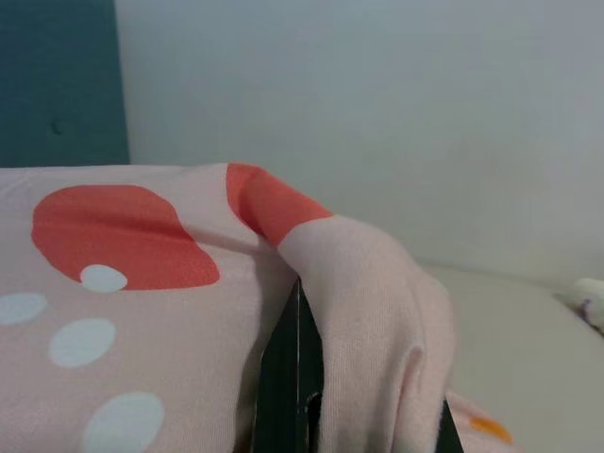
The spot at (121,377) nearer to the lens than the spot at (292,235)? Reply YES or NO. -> YES
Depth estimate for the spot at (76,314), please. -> 8.4 centimeters
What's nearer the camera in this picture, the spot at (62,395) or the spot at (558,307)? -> the spot at (62,395)
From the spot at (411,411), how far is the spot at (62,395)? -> 6.2 centimeters
